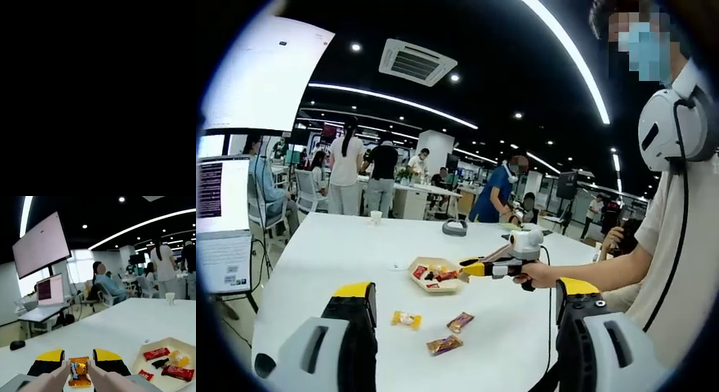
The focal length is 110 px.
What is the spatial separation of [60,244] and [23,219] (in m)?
1.955

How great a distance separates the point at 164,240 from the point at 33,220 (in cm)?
623.0

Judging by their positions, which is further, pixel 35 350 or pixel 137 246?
pixel 137 246

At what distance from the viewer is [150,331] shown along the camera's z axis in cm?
43.5

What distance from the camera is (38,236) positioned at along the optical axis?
2.071 ft

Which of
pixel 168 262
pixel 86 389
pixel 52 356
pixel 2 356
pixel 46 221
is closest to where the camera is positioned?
pixel 52 356

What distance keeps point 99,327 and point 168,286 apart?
1.498 metres

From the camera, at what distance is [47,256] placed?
659 millimetres

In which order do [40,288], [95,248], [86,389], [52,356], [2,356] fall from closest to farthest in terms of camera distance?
1. [52,356]
2. [86,389]
3. [2,356]
4. [40,288]
5. [95,248]

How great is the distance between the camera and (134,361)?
0.249m

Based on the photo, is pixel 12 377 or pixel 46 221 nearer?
pixel 12 377

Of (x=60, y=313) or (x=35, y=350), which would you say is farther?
(x=60, y=313)

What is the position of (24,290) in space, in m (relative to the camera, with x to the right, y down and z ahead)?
(-2.901, -0.185, 3.674)

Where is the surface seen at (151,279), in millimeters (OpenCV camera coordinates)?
(1070, -299, 2023)

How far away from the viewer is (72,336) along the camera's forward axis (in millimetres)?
513

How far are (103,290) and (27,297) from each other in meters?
1.784

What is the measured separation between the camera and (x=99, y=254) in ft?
18.944

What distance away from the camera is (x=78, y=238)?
4360 mm

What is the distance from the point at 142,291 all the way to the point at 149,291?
0.853 feet

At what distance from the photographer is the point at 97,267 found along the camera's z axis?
6.341 feet

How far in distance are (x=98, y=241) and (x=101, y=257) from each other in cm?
113.4

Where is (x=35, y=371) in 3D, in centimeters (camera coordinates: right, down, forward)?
(-4.3, 5.7, 5.6)

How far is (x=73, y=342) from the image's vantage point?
1.497 ft
